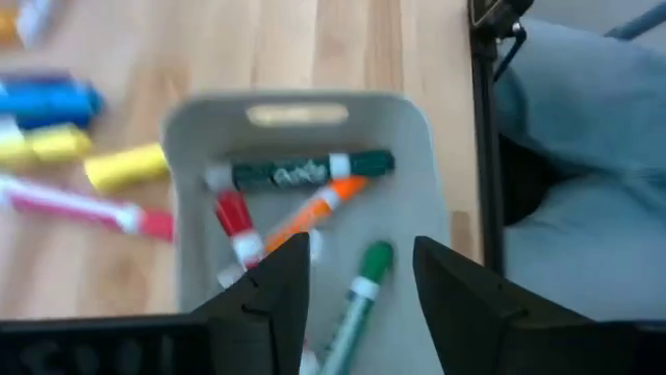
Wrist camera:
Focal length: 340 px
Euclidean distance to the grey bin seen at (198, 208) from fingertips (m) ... 0.140
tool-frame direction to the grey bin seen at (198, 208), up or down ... down
